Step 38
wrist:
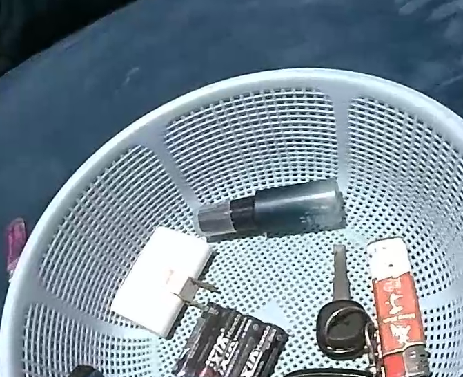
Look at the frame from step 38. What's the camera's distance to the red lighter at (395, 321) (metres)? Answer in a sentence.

The distance from the camera to the red lighter at (395, 321) is 0.194 m.

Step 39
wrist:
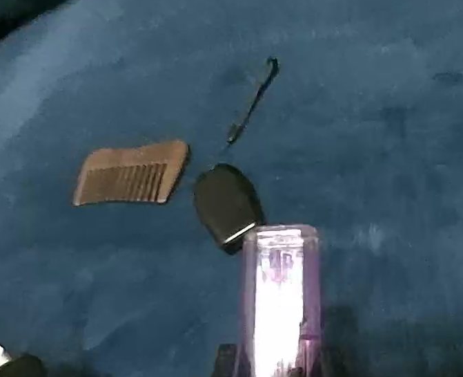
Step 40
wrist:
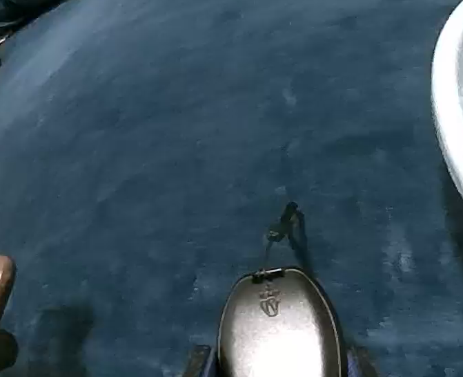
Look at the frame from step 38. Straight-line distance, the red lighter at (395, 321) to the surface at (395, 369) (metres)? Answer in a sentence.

The real-world distance between the red lighter at (395, 321) and the surface at (395, 369) is approximately 0.026 m.

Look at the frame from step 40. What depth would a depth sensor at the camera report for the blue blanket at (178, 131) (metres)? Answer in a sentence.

The distance from the camera to the blue blanket at (178, 131) comes out to 0.324 m.

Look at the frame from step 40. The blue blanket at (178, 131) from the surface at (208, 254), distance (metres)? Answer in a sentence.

A string stretched from the blue blanket at (178, 131) to the surface at (208, 254) would measure 0.118 m.

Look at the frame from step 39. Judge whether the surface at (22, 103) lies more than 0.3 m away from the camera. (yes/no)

Yes

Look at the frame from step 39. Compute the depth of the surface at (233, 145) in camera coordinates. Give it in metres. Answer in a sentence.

The camera sees the surface at (233, 145) at a depth of 0.294 m.

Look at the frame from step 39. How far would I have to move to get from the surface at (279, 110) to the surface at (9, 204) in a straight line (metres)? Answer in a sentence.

The direct distance between the surface at (279, 110) and the surface at (9, 204) works out to 0.263 m.

